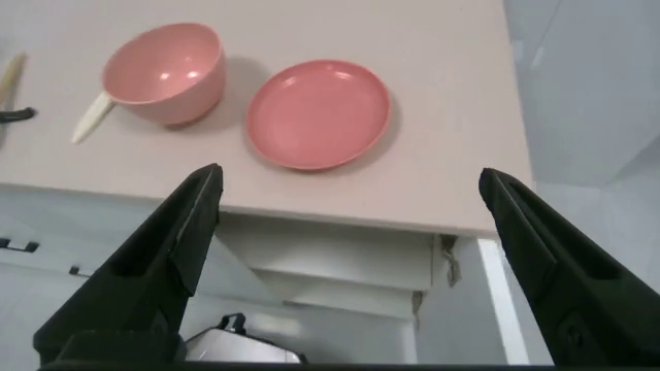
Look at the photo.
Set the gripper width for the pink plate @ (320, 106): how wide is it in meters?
About 0.164m

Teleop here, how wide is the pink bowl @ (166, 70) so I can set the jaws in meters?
About 0.137m

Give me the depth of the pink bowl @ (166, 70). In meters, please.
About 0.451m

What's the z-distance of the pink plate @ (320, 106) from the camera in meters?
About 0.415m

